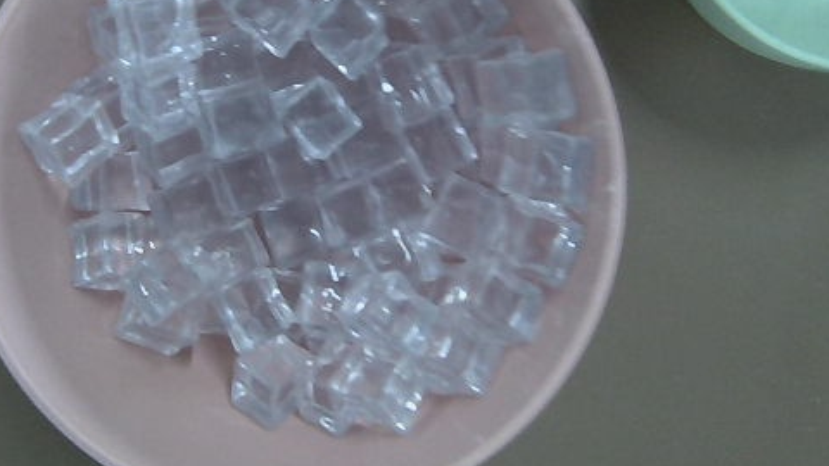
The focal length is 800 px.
### Edge to edge, how wide is the ice at [316, 114]? A rough figure will do.
2 cm

### What's the camera's distance to the ice at [316, 114]? A rough figure will do.
28 cm

